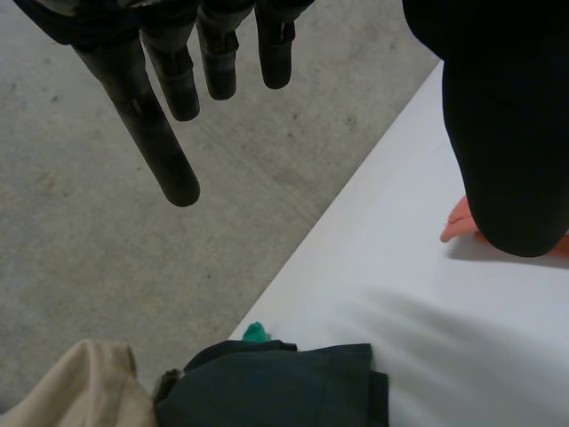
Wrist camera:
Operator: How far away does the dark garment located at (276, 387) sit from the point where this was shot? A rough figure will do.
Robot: 244 mm
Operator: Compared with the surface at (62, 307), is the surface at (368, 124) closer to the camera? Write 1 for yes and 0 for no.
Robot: 0
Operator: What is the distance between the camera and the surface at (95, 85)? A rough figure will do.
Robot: 591 mm
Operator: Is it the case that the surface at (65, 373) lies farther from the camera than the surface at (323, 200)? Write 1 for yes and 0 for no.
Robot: 0
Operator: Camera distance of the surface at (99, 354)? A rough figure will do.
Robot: 250 mm
